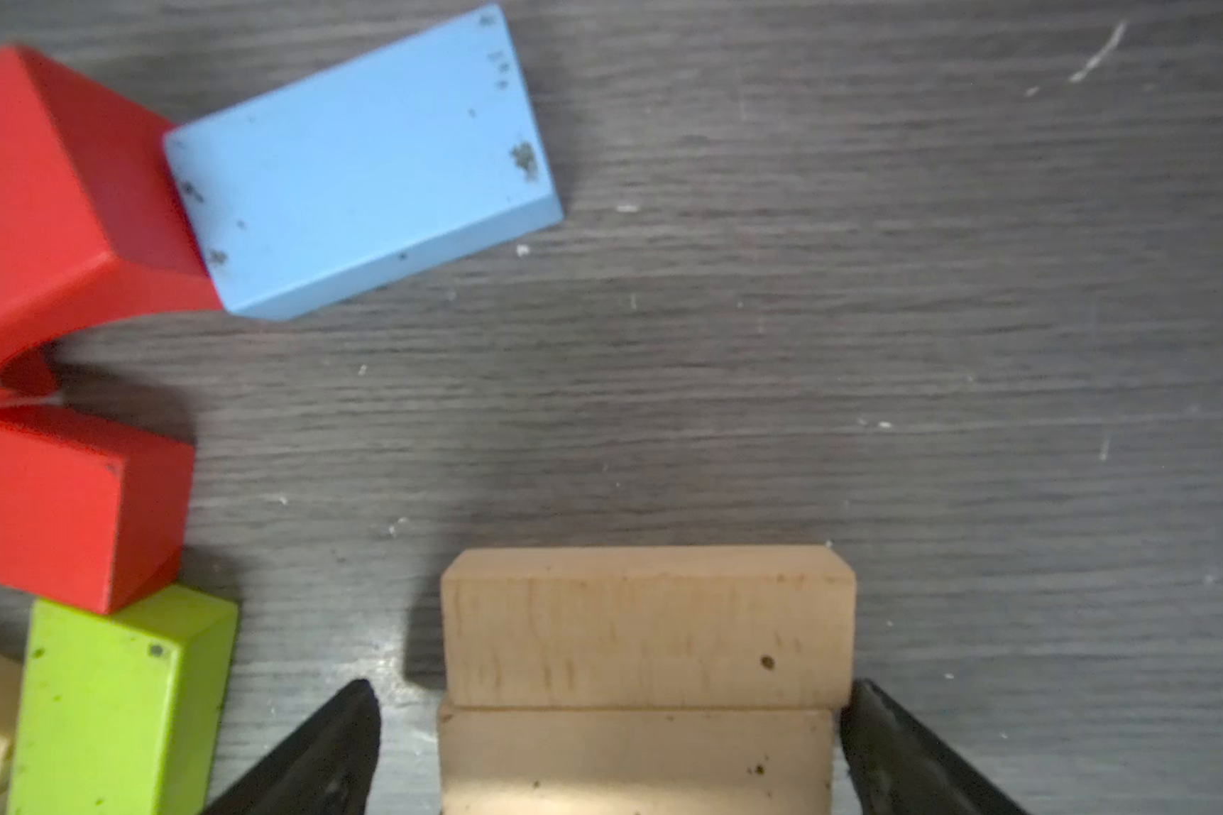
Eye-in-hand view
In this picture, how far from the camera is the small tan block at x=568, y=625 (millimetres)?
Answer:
85 mm
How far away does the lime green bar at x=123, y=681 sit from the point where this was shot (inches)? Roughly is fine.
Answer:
4 in
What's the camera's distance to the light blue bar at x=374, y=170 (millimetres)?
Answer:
77 mm
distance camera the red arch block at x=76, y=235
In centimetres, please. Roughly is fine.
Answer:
7 cm
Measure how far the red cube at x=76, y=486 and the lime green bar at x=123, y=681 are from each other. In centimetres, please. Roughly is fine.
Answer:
4 cm
